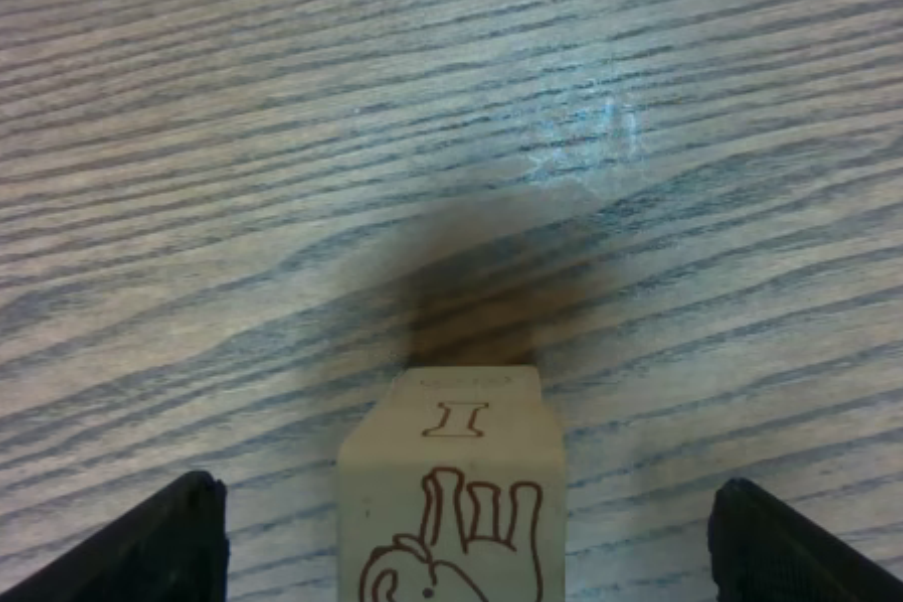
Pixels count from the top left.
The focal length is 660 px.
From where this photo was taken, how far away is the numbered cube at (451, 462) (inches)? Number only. 3
